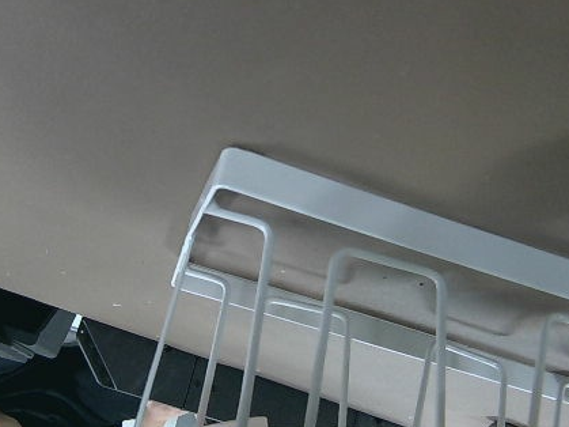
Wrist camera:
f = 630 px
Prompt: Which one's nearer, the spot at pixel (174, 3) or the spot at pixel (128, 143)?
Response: spot at pixel (174, 3)

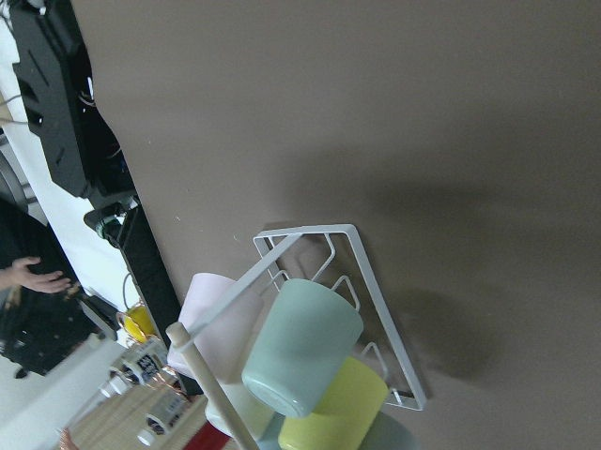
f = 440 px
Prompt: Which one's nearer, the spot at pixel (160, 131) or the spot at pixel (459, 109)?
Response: spot at pixel (459, 109)

